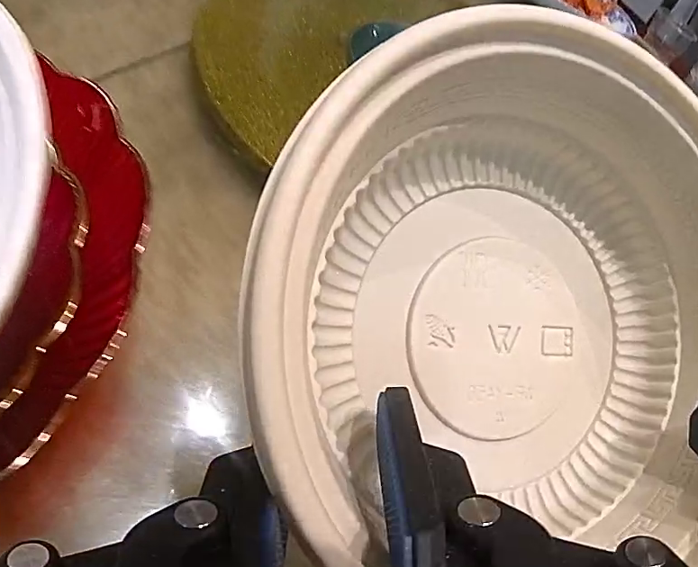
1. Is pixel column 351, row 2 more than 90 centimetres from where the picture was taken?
No.
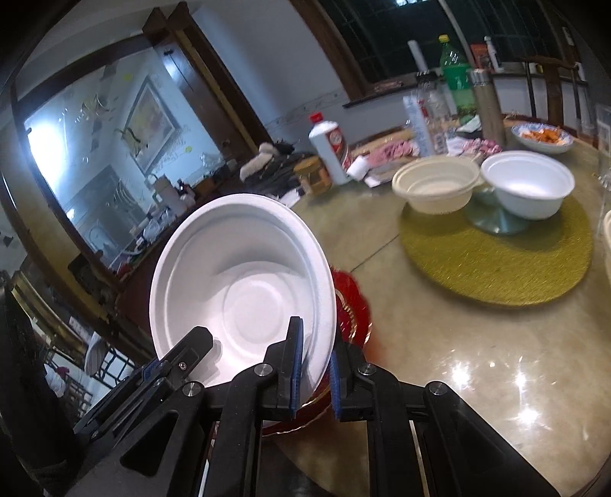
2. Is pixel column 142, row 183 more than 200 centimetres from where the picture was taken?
No.
